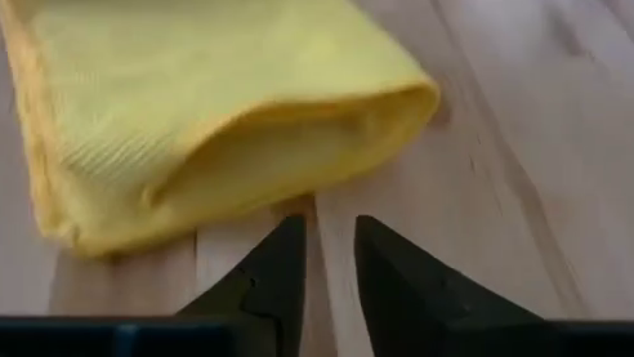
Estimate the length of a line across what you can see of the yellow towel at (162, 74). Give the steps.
Actual span: about 13.1 cm
Edge pixels: (21, 123), (356, 9)
Span in pixels = sqrt((356 - 21)^2 + (123 - 9)^2) = 354 px
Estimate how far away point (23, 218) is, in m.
0.138
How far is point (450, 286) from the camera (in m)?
0.067
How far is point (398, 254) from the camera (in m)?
0.080
